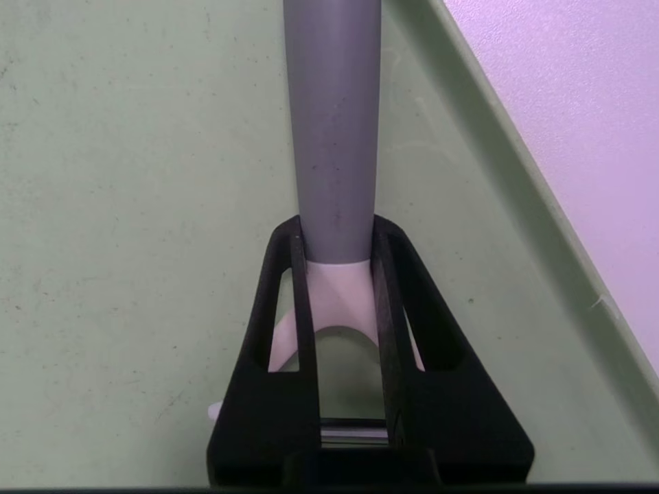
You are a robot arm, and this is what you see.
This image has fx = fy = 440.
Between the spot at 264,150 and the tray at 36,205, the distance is 6.9 cm.
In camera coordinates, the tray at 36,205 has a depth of 12.4 cm.
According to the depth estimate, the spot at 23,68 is 11.9 cm from the camera.
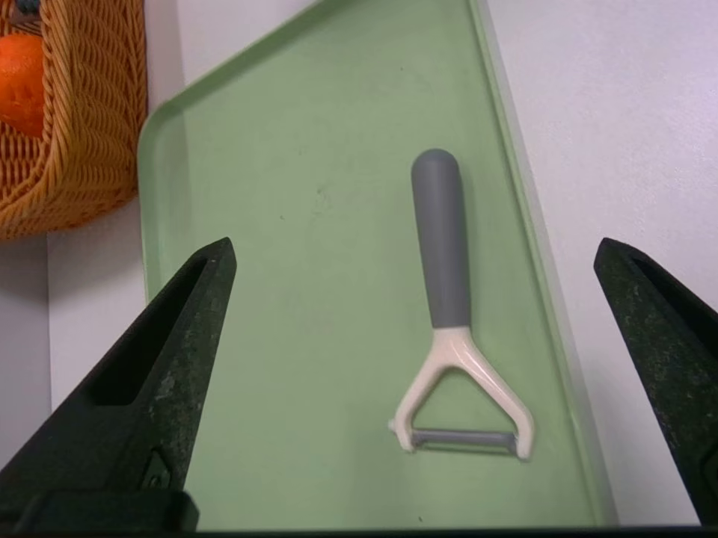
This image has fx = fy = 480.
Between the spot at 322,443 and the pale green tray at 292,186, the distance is 15.0 cm.
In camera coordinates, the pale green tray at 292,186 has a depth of 29.4 cm.
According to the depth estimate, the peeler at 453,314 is 21.5 cm from the camera.
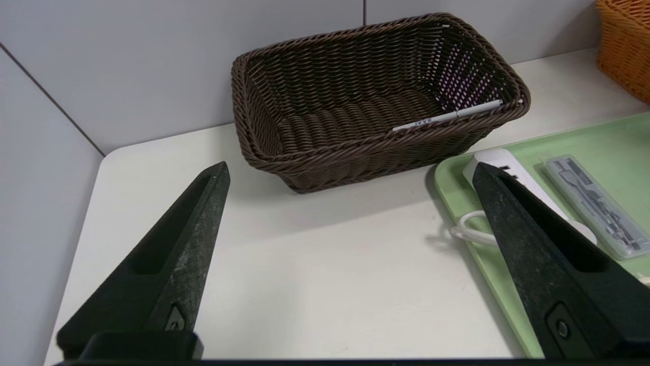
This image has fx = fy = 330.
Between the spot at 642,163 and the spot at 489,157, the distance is 18.6 cm.
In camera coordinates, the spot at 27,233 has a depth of 32.6 cm.
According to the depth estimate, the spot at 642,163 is 37.2 cm from the camera.
